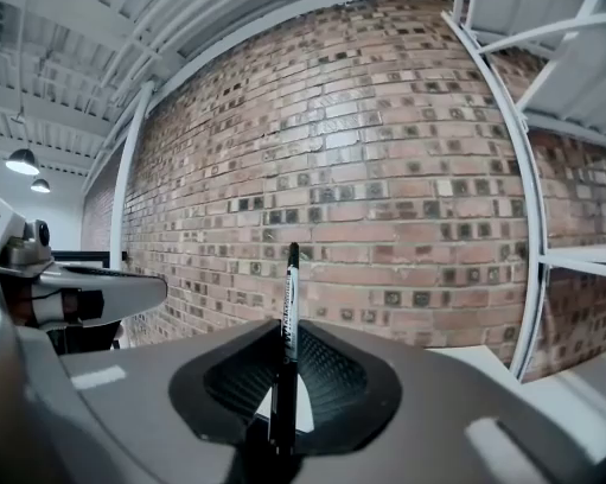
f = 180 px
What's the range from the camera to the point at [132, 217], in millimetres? The depth is 1105 millimetres.
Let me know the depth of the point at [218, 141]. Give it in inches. Roughly 29 inches.
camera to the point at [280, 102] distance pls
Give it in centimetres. Looks like 62 centimetres.
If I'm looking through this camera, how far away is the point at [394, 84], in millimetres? About 462 millimetres from the camera.
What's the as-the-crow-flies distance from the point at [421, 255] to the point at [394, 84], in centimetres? Around 58 centimetres, point to point.
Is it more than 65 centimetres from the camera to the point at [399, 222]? nope
